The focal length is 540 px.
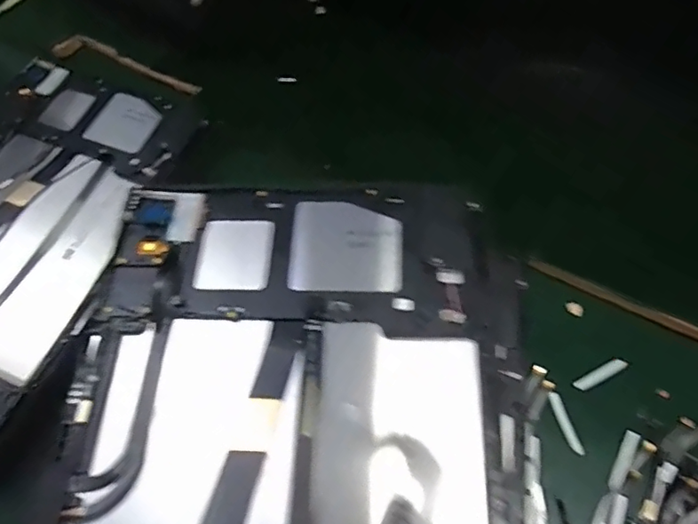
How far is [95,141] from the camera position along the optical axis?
1.161 ft

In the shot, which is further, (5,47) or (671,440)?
(5,47)

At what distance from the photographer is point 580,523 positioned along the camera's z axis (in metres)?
0.262

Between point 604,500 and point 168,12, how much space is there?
16.14 inches

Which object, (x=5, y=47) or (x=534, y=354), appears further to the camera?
(x=5, y=47)

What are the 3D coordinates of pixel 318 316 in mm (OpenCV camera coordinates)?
(-11, 20, 200)

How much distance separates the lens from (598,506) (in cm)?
26.5

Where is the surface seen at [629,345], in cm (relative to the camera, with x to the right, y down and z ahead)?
(15.6, 4.7, 30.2)

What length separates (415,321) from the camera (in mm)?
199

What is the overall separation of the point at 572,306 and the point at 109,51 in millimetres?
361

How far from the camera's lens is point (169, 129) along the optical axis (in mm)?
350

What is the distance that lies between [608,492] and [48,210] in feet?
1.152

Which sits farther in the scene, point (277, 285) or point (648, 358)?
point (648, 358)

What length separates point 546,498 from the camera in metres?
0.267

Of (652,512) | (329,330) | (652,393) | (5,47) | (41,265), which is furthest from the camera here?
(5,47)

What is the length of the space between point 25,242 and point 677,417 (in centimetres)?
38.0

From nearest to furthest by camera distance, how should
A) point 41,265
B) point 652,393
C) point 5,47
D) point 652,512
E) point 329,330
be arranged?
1. point 329,330
2. point 652,512
3. point 652,393
4. point 41,265
5. point 5,47

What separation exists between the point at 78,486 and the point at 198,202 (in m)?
0.114

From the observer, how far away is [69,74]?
1.246 feet

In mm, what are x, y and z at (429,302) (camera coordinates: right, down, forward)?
(30, 15, 200)

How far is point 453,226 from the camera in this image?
214 millimetres

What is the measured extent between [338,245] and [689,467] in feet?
0.695

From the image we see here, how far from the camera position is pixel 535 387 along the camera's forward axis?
289 mm
